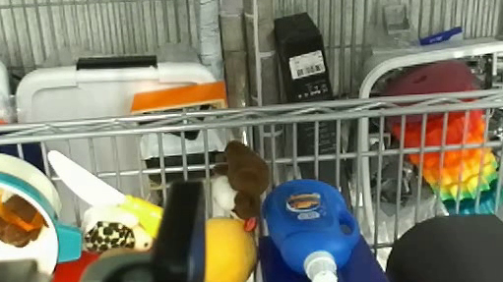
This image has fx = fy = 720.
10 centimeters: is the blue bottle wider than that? No.
